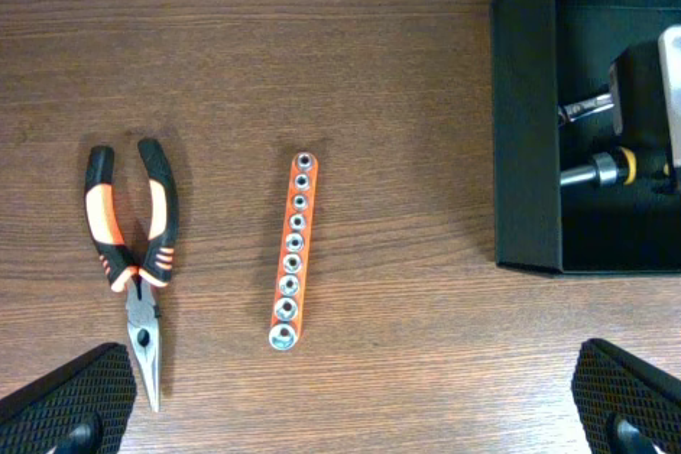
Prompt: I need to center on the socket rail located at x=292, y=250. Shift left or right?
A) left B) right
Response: A

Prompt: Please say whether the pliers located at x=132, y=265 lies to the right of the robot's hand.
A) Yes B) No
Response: B

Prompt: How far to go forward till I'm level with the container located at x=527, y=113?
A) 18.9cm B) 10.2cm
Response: A

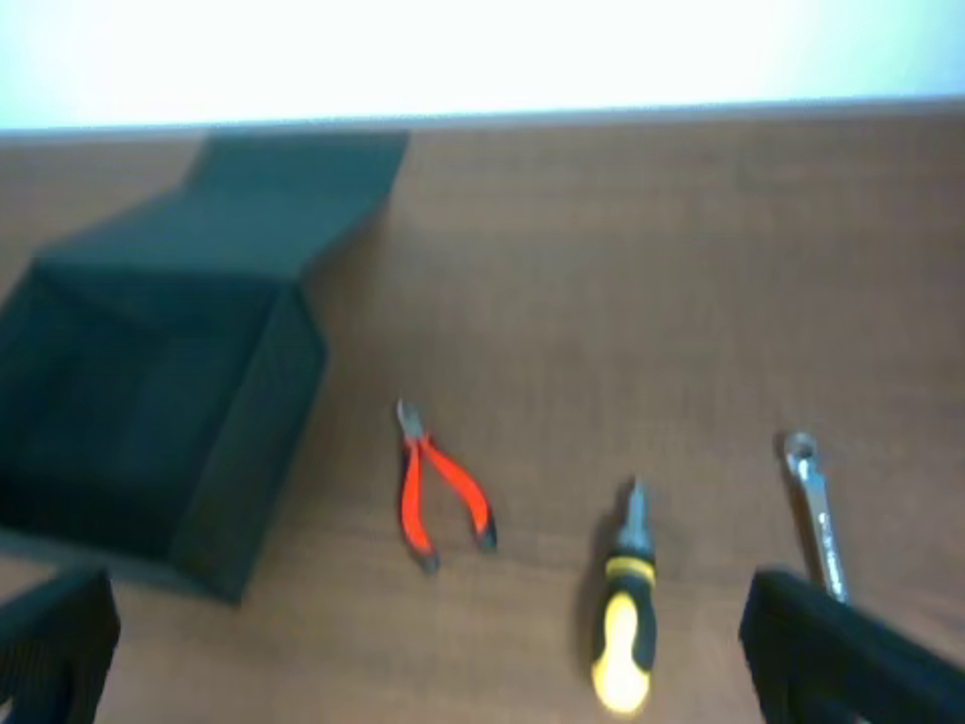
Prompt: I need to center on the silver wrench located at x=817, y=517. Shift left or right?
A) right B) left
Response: A

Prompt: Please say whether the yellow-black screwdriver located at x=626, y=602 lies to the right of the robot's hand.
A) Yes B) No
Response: A

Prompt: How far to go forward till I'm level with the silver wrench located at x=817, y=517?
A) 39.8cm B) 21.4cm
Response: B

